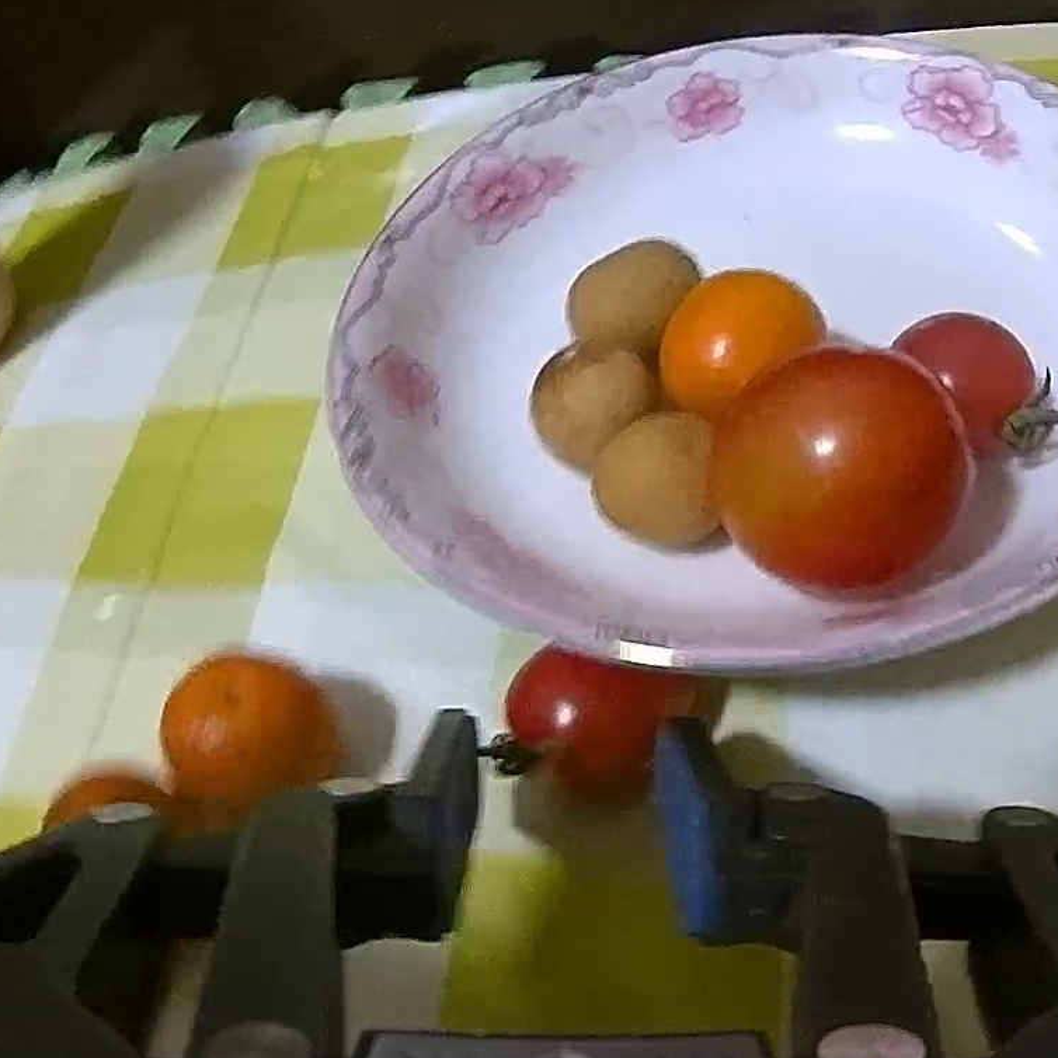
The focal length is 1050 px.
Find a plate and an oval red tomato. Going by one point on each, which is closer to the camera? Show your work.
Plate: pixel (907, 180), depth ≈ 24.0 cm
Oval red tomato: pixel (836, 465), depth ≈ 15.5 cm
Compare the depths: 15.5 < 24.0
Closer: oval red tomato
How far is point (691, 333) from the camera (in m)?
0.192
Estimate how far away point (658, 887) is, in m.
0.166
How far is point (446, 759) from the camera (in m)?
0.122
